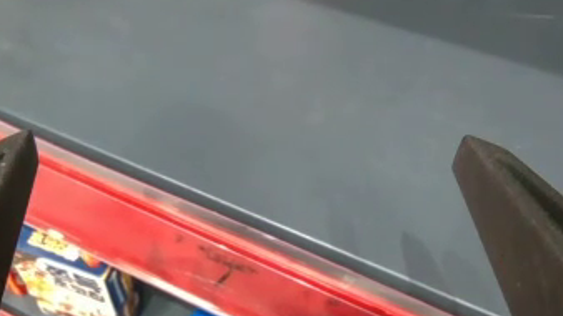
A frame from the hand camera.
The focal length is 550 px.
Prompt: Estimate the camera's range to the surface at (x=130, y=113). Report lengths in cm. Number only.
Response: 26.1

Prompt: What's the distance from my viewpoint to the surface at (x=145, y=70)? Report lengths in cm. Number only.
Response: 28.0

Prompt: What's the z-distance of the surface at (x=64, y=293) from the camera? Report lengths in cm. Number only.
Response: 50.9

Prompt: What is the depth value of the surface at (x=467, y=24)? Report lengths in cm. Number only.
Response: 33.5

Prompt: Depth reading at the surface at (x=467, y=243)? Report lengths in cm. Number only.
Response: 24.7

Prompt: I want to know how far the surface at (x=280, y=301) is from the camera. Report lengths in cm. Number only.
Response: 22.7

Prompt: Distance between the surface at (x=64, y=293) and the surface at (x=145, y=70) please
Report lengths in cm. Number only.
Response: 32.4

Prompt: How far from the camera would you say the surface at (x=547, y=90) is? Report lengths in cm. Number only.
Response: 31.1

